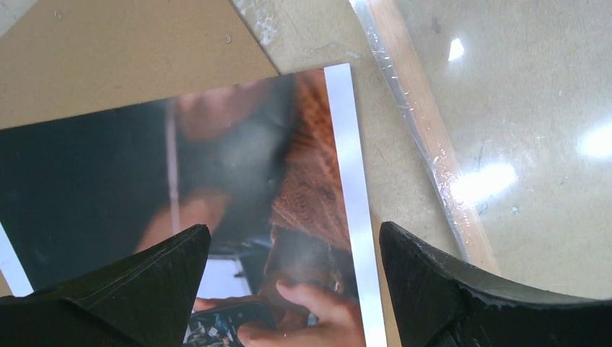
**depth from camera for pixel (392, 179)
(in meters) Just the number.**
0.216

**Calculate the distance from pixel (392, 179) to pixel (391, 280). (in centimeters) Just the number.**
10.0

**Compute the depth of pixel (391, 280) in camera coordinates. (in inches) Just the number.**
5.1

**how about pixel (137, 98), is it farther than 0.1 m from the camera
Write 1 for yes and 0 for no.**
1

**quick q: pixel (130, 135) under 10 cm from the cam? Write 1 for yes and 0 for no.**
0

